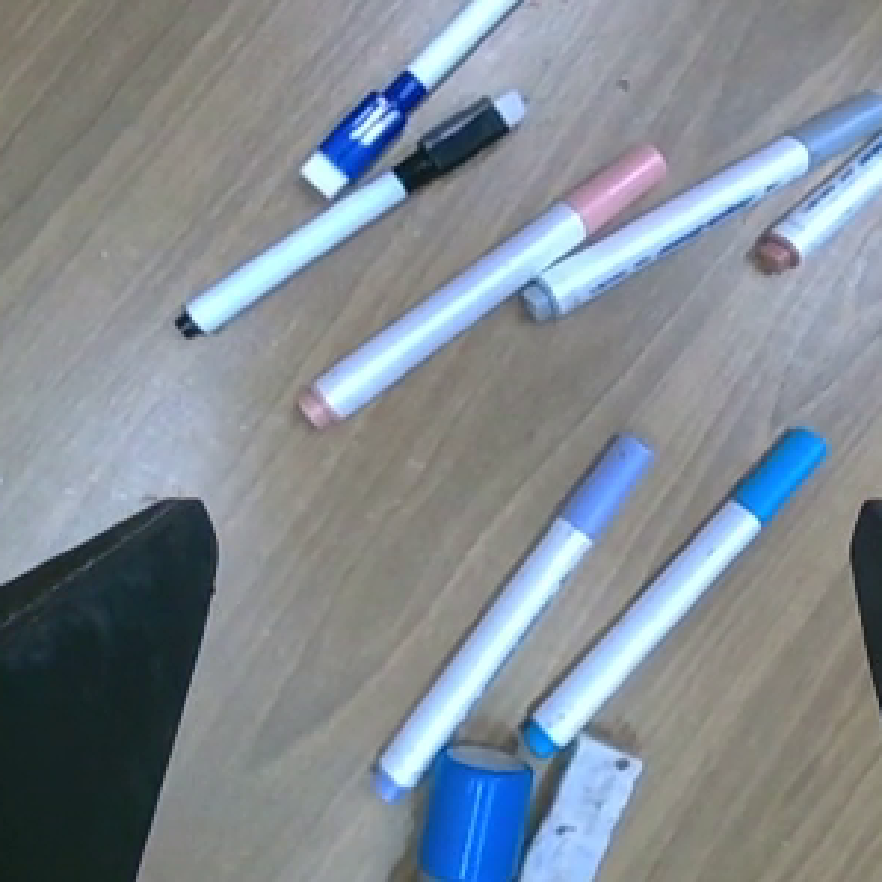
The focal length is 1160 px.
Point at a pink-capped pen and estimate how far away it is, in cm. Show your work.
Location: (404, 344)
Opposite edges: (309, 416), (660, 154)
Apparent size = sqrt((660 - 309)^2 + (416 - 154)^2) = 438 px
Physical size ≈ 12.2 cm
Depth = focal length * physical size / apparent size = 1160 * 12.2 / 438 = 32.3 cm
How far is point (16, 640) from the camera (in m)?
0.099
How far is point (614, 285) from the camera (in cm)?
33.9
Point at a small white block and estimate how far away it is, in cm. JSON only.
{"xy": [602, 779], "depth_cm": 33.2}
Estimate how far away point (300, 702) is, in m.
0.325
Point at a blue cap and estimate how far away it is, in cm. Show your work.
Location: (797, 454)
Opposite edges: (749, 509), (812, 435)
Apparent size = sqrt((812 - 749)^2 + (509 - 435)^2) = 97 px
Physical size ≈ 2.9 cm
Depth = focal length * physical size / apparent size = 1160 * 2.9 / 97 = 34.7 cm
